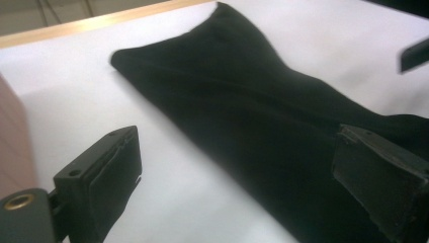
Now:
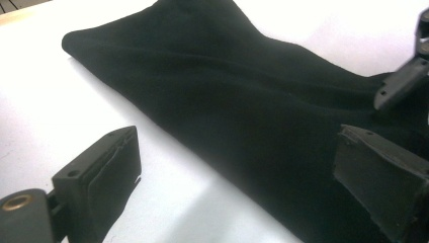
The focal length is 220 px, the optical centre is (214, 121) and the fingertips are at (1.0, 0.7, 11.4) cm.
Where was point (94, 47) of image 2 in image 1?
[138, 64]
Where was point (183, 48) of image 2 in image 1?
[216, 72]
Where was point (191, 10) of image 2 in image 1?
[226, 39]
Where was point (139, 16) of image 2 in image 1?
[178, 40]
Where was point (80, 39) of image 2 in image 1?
[126, 57]
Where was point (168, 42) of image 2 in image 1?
[203, 65]
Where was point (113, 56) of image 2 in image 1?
[152, 74]
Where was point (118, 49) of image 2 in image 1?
[157, 68]
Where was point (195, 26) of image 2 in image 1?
[228, 54]
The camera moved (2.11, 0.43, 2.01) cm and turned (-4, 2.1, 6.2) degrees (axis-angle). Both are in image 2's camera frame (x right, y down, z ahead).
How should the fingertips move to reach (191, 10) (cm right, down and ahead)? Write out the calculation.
Match in image 1: (226, 39)
Lens distortion: small
With the camera's turn undone = (226, 39) rotated by (4, -2.1, -6.2) degrees = (208, 21)
Disparity in x = 208 - 191 = 17 px
Pixels from centre = 208 - 214 = -6 px
Depth = (focal length · move right - pixels from centre · move ahead) / disparity = (220 · 2.11 - (-6) · 2.01) / 17 = (464.2 - (-12.06)) / 17 = 476.26 / 17 = 28.0 cm
Right of the camera = (x - centre x) · depth / focal length = (191 - 214) · 28.0 / 220 = -2.9 cm
Down from the camera = (y - centre y) · depth / focal length = (10 - 121) · 28.0 / 220 = -14.1 cm
From the fingertips = (right, down, depth) - fingertips = (-2.9, -14.1, 28.0) - (1.0, 0.7, 11.4) = (-3.9, -14.8, 16.6) cm
Between the fingers? no
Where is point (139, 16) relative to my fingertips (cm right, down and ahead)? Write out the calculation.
Match in image 1: (178, 40)
Lens distortion: small
With the camera's turn undone = (178, 40) rotated by (4, -2.1, -6.2) degrees = (159, 26)
Disparity in x = 159 - 139 = 20 px
Pixels from centre = 159 - 214 = -55 px
Depth = (focal length · move right - pixels from centre · move ahead) / disparity = (220 · 2.11 - (-55) · 2.01) / 20 = (464.2 - (-110.55)) / 20 = 574.75 / 20 = 28.7 cm
Right of the camera ≈ -10.0 cm
Down from the camera ≈ -13.8 cm
From the fingertips = (right, down, depth) - fingertips = (-10.0, -13.8, 28.7) - (1.0, 0.7, 11.4) = (-11.0, -14.5, 17.3) cm
Between the fingers? no
